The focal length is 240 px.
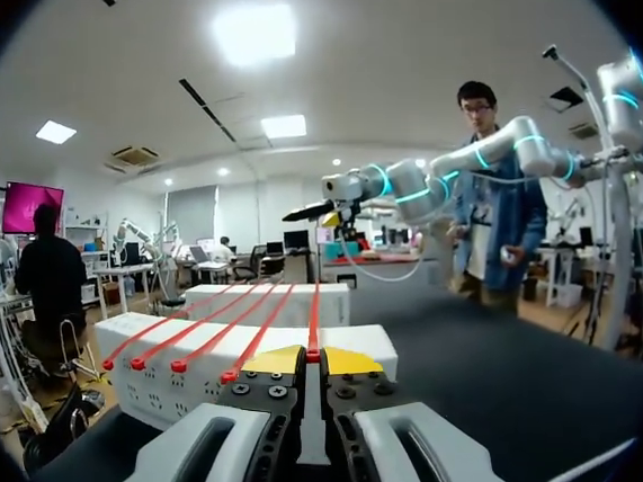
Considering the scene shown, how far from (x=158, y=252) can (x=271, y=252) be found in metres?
2.77

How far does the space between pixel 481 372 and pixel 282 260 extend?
7.410ft

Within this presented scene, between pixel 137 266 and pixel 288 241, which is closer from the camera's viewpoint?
pixel 137 266

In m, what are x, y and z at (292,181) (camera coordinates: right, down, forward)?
(-0.654, -1.332, 5.232)

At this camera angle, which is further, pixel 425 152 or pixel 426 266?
pixel 425 152

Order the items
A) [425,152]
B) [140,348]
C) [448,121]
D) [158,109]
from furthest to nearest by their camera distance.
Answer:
1. [425,152]
2. [448,121]
3. [158,109]
4. [140,348]

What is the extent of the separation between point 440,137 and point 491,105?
3.46 metres

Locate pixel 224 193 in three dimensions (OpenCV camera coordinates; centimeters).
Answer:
(-233.7, -116.7, 536.7)

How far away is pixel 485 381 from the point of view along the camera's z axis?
211 millimetres

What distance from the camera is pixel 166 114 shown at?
2197 millimetres

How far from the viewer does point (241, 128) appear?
3071mm

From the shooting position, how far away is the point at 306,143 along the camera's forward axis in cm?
383.9

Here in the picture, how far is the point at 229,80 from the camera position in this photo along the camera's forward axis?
192.5cm

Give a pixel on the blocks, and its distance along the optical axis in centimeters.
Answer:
(233, 360), 13.7 centimeters

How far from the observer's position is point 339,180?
1.906 feet

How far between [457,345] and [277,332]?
0.33 metres

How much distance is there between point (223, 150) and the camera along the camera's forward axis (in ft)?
12.17

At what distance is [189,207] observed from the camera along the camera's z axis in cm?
540.5
